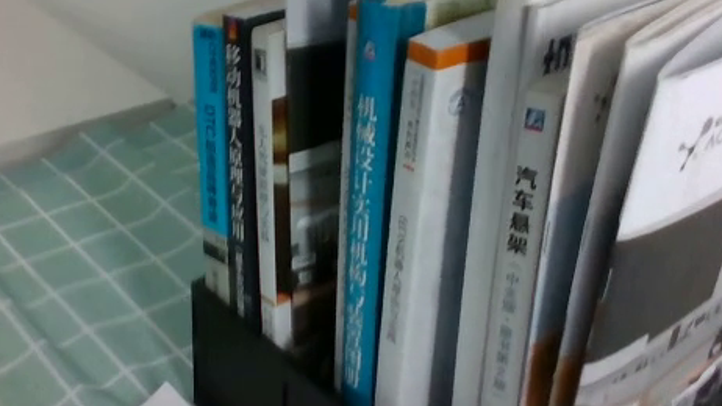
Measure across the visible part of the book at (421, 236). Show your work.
Actual size ~ 3.0 cm
Opposite edges: (390, 233), (463, 241)
Size in the image = sqrt((463 - 390)**2 + (241 - 233)**2) = 73 px
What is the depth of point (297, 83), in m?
0.419
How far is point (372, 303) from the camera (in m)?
0.420
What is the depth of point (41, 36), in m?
1.006
